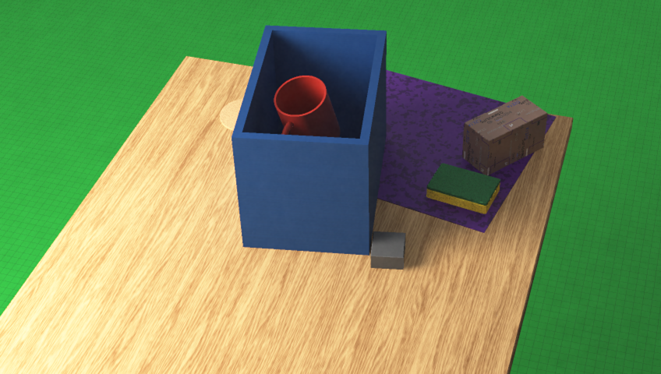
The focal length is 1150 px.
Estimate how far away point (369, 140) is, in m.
1.678
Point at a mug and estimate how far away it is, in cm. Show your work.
Pixel: (302, 101)
Edges: (279, 116), (330, 104)
Size in pixels = √((330 − 279)² + (116 − 104)²) = 52 px
Physical size ≈ 8.1 cm
Depth = focal length × physical size / size in pixels = 1150 × 8.1 / 52 = 179.1 cm
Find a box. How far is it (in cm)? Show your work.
Pixel: (503, 135)
Edges: (462, 155), (546, 113)
Size in pixels = √((546 − 462)² + (155 − 113)²) = 94 px
Physical size ≈ 15.6 cm
Depth = focal length × physical size / size in pixels = 1150 × 15.6 / 94 = 190.9 cm
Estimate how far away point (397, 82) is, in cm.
214.5
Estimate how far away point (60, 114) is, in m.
3.561
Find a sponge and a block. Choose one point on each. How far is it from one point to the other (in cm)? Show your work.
Sponge: at (463, 188), depth ≈ 187.5 cm
Block: at (387, 250), depth ≈ 176.9 cm
Gap in the image plane ≈ 16.0 cm
Depth gap = 187.5 − 176.9 = 10.6 cm
Total distance = √(gap in the image plane² + depth gap²) = √(16.0² + 10.6²) = 19.2 cm
